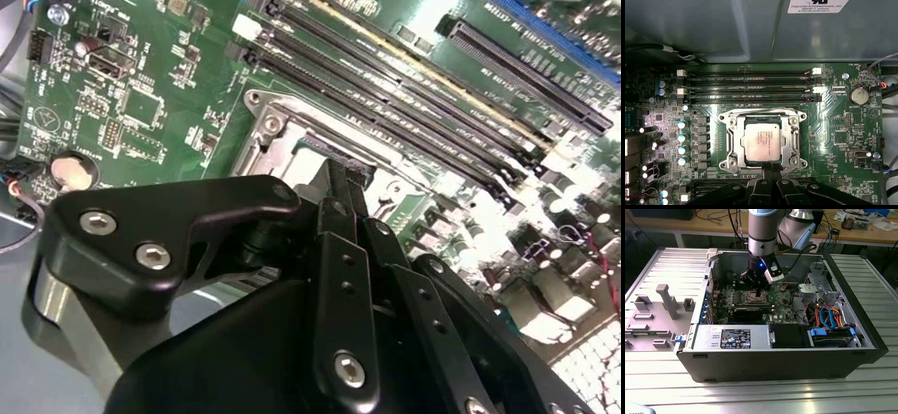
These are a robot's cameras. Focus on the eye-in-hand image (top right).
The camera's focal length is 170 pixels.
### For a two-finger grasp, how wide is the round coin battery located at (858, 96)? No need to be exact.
1 inch

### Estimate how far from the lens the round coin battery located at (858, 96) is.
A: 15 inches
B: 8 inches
B

